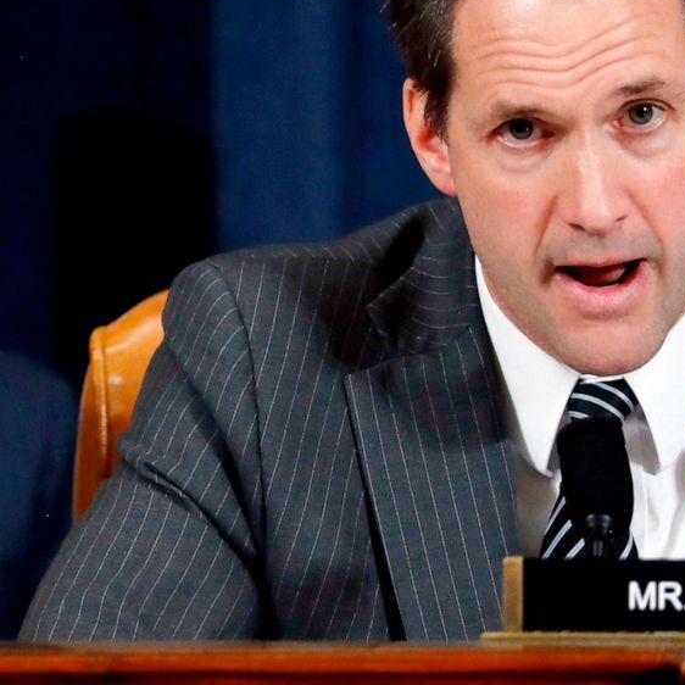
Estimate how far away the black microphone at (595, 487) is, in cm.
416.4
